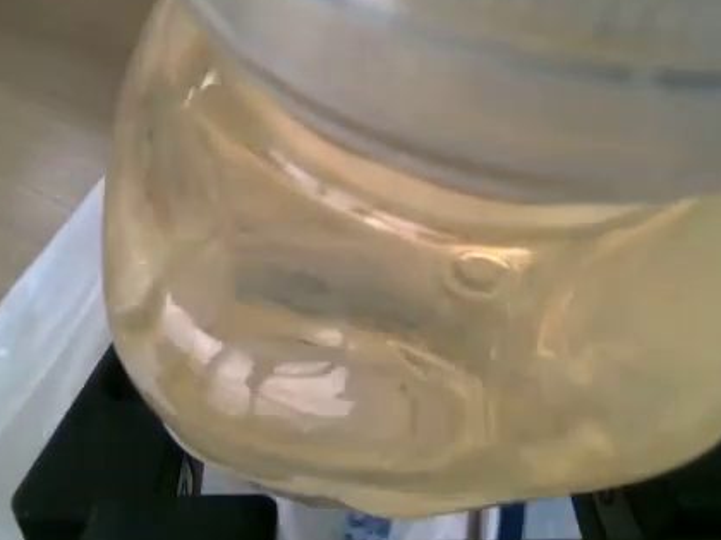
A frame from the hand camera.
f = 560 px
Question: depth from camera for pixel (50, 294)
(Unit: centimetres) Tell me briefly.
Answer: Somewhere near 28.1 cm.

Question: Out of pixel (36, 326) and pixel (19, 213), which one is the farther away? Tell me briefly.
Answer: My answer is pixel (19, 213).

Question: How far into the scene is pixel (62, 31), counting from the camera? (Unit: centimetres) Tell me briefly.
Answer: Pixel (62, 31) sits about 47.3 cm away.

Question: When you look at this photo, can you tell me which of the two, pixel (102, 98) or pixel (52, 340), is positioned farther away from the camera that took it? Tell me briefly.
Answer: It would be pixel (102, 98).

